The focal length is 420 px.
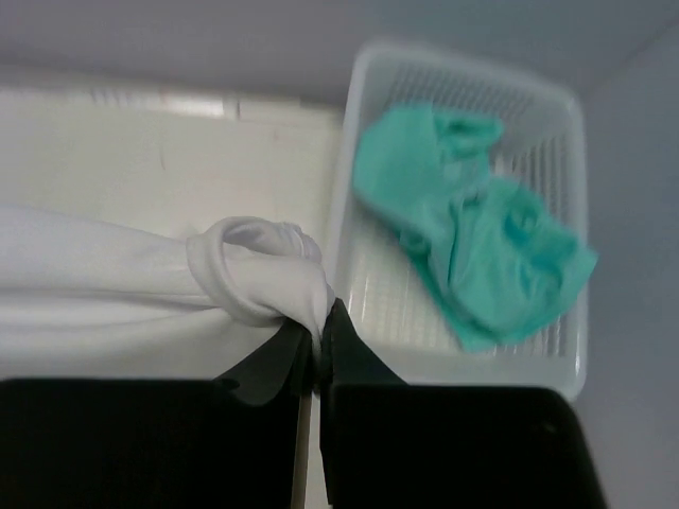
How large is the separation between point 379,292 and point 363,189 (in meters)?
0.13

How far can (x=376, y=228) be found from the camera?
1.579ft

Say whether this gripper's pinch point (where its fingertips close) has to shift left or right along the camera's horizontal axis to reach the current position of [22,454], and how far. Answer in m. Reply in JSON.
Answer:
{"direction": "left", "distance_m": 0.017}

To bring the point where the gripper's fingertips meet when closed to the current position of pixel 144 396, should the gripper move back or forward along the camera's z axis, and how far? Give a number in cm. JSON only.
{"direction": "back", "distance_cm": 11.6}

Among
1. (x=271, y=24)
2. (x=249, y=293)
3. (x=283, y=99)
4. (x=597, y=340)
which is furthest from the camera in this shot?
(x=283, y=99)

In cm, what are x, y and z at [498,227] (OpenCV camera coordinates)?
(15.7, -3.3, 41.2)

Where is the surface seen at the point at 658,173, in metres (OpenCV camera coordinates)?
(0.305, -0.084, 0.393)

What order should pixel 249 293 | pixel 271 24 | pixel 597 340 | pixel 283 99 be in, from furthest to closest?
pixel 283 99 > pixel 597 340 > pixel 271 24 > pixel 249 293

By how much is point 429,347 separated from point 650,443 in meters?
0.23

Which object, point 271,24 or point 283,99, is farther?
point 283,99

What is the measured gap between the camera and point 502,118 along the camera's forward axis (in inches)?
18.81

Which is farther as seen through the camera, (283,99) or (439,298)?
(283,99)

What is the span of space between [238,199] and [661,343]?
1.474 feet

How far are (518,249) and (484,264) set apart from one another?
46 mm

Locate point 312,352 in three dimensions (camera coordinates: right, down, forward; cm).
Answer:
(-0.6, 2.2, 9.8)

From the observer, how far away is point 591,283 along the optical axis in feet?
1.54

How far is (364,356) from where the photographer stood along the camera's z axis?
9.1 cm

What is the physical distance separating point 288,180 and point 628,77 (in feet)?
1.24

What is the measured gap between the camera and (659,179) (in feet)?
1.29

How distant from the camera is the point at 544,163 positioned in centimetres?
47.2

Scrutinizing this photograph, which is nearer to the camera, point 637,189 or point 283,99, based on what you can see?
point 637,189

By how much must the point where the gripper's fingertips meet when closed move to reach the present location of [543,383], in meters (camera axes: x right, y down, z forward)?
(0.199, 0.099, 0.240)

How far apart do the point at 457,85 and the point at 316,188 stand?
0.630 ft

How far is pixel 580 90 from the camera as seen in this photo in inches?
18.90

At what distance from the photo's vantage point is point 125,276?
0.15 metres

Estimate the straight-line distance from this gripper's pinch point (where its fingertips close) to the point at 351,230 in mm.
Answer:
314

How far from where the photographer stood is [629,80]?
16.84 inches
